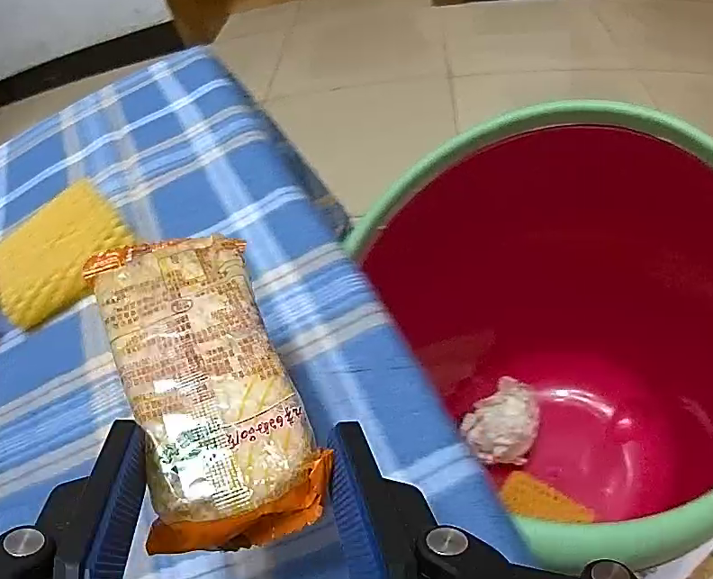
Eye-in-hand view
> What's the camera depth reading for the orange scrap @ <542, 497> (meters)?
approx. 0.386 metres
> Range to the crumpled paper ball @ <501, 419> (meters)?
approx. 0.422 metres
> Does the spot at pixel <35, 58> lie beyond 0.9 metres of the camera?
yes
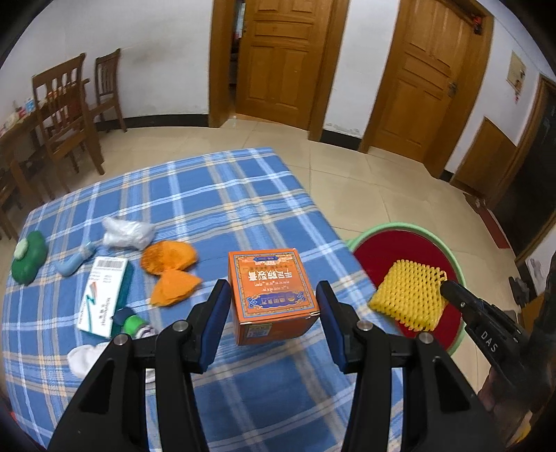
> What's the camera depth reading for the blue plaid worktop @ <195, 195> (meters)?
approx. 0.286 metres
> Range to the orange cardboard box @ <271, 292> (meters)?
approx. 0.111 metres
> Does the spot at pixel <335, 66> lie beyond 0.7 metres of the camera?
yes
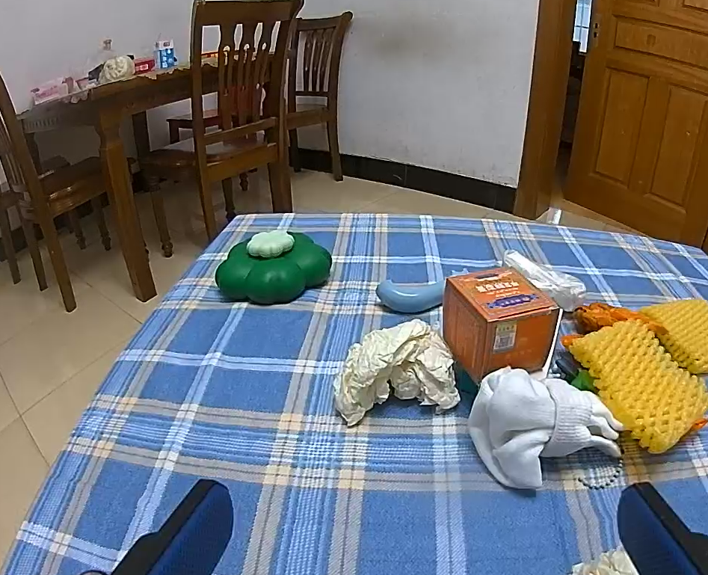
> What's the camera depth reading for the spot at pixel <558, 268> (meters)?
approx. 0.396 metres
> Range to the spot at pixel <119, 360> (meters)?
approx. 0.307 metres
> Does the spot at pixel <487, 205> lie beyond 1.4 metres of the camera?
yes
